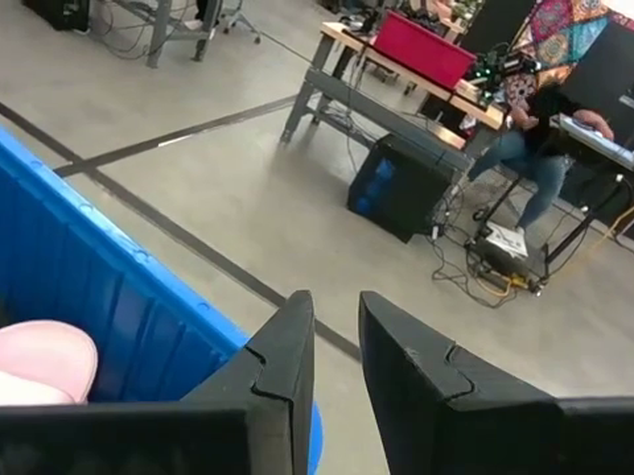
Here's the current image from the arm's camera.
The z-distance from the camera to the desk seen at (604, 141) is 254 cm.
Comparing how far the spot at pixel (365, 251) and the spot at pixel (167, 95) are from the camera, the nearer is the spot at pixel (365, 251).
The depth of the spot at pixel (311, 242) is 239 cm.
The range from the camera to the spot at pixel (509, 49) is 291 cm.
